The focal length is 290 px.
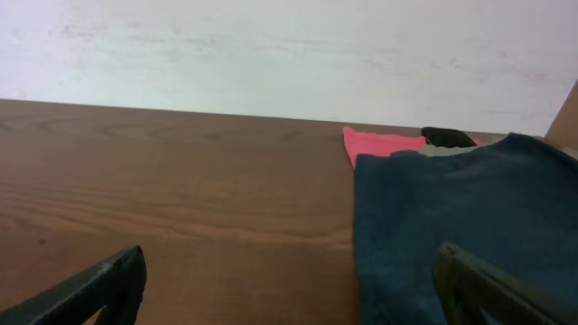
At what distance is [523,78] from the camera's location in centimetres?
55.4

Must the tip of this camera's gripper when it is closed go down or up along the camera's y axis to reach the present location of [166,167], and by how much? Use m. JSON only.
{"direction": "up", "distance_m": 0.026}

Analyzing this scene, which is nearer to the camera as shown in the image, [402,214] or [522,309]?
[522,309]

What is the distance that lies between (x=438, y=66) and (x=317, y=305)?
486mm

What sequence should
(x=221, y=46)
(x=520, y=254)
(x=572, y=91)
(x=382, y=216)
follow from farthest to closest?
(x=572, y=91) > (x=221, y=46) > (x=382, y=216) > (x=520, y=254)

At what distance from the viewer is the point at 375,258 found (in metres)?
0.29

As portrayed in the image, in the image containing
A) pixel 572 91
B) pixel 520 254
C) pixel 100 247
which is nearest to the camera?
pixel 520 254

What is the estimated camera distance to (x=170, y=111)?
0.60 meters

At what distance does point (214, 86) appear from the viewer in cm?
56.6

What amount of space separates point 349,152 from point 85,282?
1.472 feet

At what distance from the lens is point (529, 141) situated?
0.40 meters

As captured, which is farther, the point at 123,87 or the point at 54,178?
the point at 123,87

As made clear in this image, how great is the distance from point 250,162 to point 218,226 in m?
0.14

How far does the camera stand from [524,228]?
0.918 ft

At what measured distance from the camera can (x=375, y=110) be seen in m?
0.58

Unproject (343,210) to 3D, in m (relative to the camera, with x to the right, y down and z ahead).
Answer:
(0.073, 0.063, 0.375)

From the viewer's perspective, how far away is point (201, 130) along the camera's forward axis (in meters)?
0.54

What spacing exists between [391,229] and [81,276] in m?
0.30

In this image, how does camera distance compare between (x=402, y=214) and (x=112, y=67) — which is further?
(x=112, y=67)

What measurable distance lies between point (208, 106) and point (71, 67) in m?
0.27

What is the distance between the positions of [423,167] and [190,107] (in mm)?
442

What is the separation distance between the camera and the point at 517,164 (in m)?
0.36

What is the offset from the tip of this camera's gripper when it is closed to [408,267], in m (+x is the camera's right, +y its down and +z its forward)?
(0.115, 0.065, 0.180)

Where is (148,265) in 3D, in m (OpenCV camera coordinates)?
(-0.135, 0.103, 0.286)

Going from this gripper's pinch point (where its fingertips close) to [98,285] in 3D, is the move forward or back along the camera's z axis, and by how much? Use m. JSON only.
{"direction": "back", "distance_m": 0.021}

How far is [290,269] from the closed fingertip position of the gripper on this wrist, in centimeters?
21.2

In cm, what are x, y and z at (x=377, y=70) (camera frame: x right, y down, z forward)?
(16.9, -16.9, 54.6)
